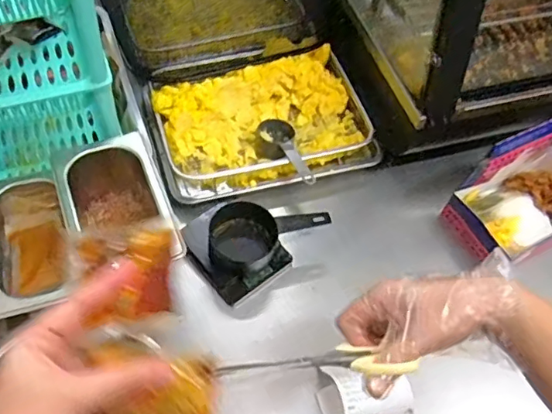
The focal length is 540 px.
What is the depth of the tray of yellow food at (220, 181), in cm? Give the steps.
Endpoints: (161, 164), (363, 105)
Physical span ~ 30.6 cm
Span in pixels = sqrt((363 - 161)**2 + (164 - 105)**2) = 210 px
Depth = focal length * physical span / span in pixels = 540 * 30.6 / 210 = 78.7 cm
